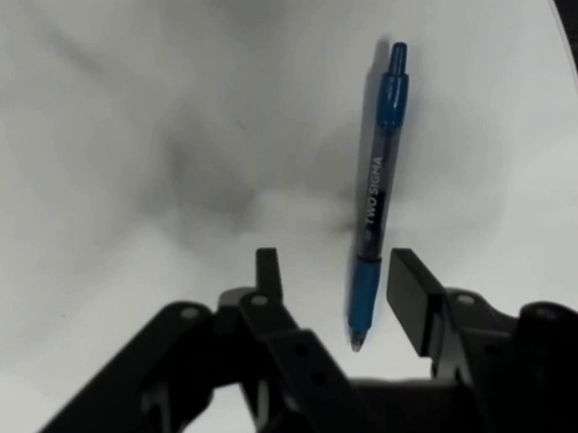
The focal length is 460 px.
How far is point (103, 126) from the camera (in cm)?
18.2
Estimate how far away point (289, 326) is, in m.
0.114
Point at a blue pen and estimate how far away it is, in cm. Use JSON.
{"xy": [392, 101], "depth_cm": 18.1}
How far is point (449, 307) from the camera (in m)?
0.123
